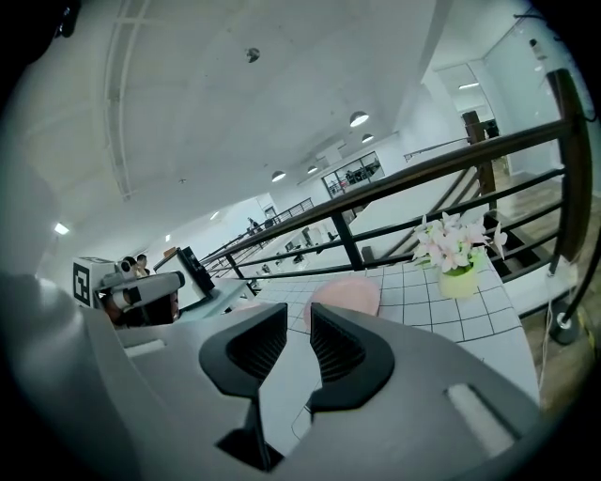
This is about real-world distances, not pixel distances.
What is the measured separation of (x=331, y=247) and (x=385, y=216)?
4.991 ft

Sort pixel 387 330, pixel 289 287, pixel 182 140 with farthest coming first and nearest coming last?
pixel 182 140
pixel 289 287
pixel 387 330

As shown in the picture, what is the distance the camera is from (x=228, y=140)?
10.220 ft

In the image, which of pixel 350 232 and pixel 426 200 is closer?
pixel 350 232

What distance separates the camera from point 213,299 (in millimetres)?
971

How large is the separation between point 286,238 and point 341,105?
16.232 feet

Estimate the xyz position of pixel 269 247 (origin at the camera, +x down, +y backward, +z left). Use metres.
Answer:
(0.484, -5.168, 1.179)

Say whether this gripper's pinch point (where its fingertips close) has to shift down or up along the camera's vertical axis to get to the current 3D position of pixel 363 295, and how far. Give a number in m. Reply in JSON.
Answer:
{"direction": "down", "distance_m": 0.140}

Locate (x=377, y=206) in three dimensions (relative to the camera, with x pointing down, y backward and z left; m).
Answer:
(-0.408, -1.878, -1.099)

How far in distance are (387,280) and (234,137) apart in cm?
437.3

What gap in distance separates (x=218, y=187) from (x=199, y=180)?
611 millimetres

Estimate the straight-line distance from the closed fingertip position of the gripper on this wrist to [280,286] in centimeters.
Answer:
68.8

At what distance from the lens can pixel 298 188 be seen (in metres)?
6.269

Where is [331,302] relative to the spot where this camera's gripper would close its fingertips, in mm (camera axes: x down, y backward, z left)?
(180, -350, -111)

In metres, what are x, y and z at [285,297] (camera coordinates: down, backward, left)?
(0.293, -0.624, 0.078)

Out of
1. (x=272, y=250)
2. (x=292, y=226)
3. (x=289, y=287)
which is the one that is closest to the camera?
(x=289, y=287)

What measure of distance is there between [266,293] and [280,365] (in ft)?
1.467

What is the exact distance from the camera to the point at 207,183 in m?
3.608

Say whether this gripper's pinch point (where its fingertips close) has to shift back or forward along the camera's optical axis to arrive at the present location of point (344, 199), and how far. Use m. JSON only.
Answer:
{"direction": "forward", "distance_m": 0.524}

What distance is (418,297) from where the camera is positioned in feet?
0.972

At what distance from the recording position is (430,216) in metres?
0.490

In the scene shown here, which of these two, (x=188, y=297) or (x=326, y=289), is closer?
(x=326, y=289)

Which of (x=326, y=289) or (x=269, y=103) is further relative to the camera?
(x=269, y=103)

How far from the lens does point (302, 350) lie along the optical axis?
0.335 m

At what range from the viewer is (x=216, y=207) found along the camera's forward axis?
3.980m

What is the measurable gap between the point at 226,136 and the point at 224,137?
5.5 cm

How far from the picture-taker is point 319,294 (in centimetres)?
49.9
